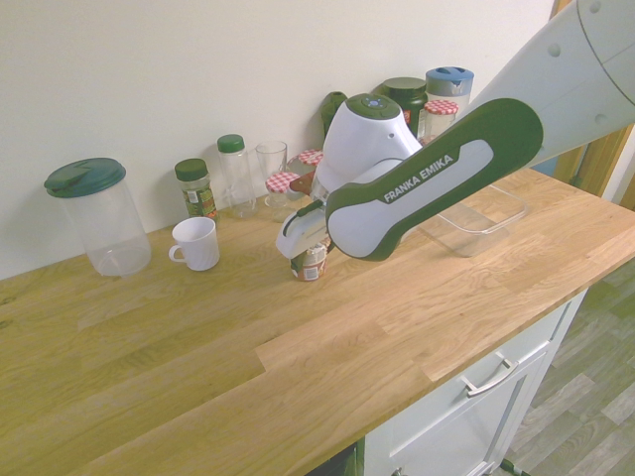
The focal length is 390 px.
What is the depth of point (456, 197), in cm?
36.6
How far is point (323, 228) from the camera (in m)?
0.63
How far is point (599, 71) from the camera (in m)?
0.29
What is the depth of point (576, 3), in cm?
30.1
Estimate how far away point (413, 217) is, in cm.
39.8
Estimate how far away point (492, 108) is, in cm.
32.2
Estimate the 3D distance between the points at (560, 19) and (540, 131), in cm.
8.9
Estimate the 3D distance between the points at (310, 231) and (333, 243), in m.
0.15
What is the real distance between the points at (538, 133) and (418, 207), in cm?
12.2
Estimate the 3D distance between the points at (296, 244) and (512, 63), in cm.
36.2
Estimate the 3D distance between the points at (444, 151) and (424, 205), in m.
0.06
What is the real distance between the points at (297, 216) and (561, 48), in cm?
35.8
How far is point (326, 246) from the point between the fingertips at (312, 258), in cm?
4.1
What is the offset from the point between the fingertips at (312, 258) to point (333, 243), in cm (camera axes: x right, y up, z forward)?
4.2, 2.9, -0.4
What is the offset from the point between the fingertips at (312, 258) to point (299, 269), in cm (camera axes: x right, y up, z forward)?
-2.3, -1.8, -4.4
